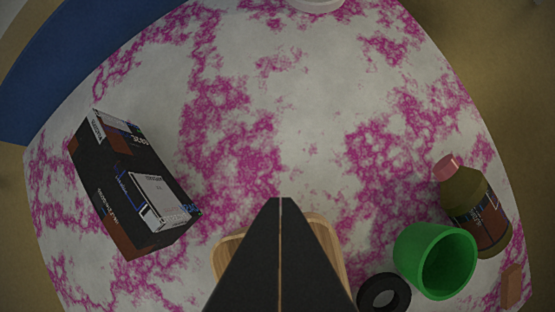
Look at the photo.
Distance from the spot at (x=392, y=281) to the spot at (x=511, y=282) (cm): 22 centimetres
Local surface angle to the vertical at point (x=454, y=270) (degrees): 2°
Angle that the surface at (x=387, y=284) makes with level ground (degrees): 0°
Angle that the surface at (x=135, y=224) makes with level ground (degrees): 0°
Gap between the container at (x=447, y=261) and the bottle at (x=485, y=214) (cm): 1 centimetre
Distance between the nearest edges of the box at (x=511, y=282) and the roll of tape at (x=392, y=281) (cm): 17 centimetres
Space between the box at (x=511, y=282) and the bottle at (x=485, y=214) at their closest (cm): 9 centimetres
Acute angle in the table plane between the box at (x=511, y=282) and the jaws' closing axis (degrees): 74°
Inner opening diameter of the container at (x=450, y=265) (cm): 6 centimetres
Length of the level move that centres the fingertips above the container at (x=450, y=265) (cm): 16 centimetres
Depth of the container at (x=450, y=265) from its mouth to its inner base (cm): 7 centimetres
